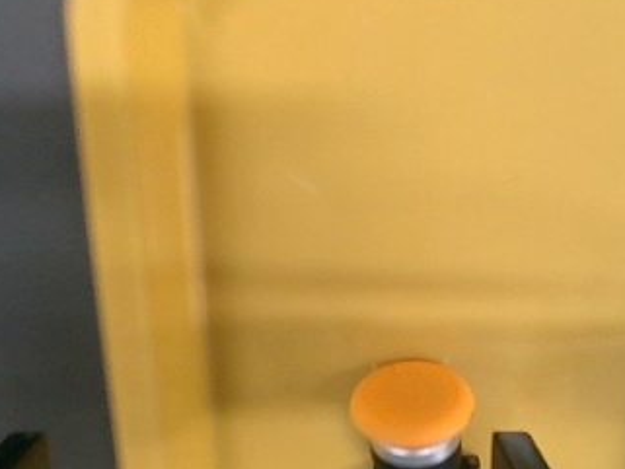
Measured in 3D, the distance from point (390, 92) to the tray near (320, 74) is 0.9 inches.
Along the camera's viewing axis, the tray near (320, 74) is 8.9 inches out.
The z-distance from the camera to point (382, 250) is 9.7 inches.
Looking through the camera, point (390, 92) is about 8.9 inches away.
Point (343, 417) lies at roughly 10.7 inches from the camera.
